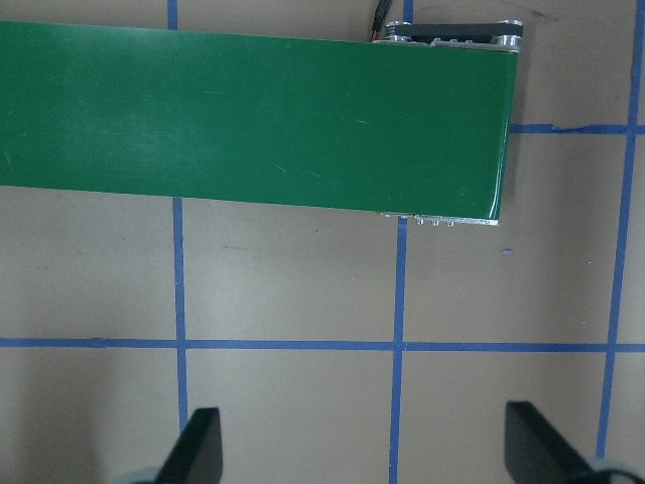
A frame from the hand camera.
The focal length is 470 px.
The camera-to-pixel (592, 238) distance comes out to 50.9 centimetres.
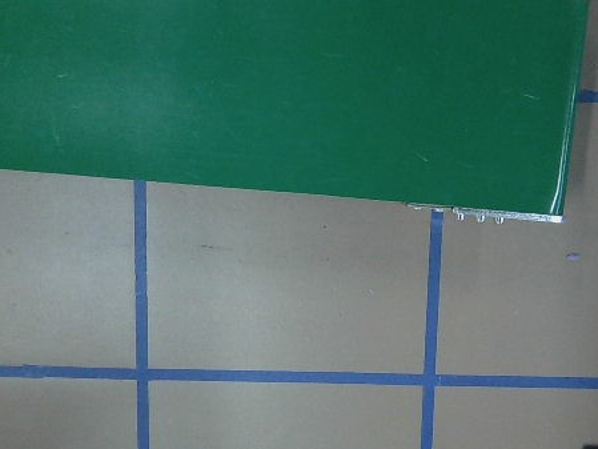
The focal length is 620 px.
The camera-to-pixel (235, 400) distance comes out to 53.6 centimetres.
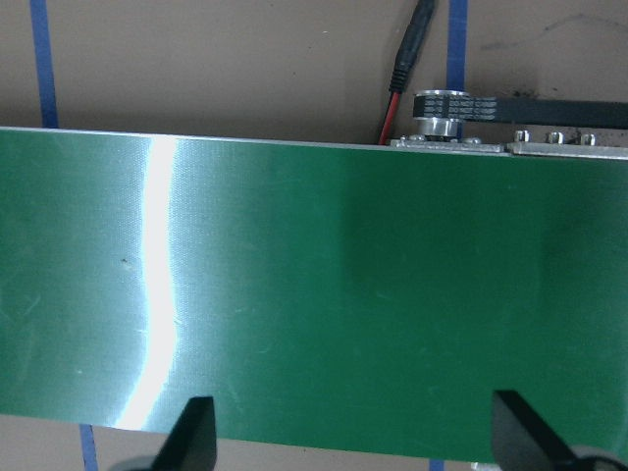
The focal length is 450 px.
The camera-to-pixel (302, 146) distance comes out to 20.5 centimetres.
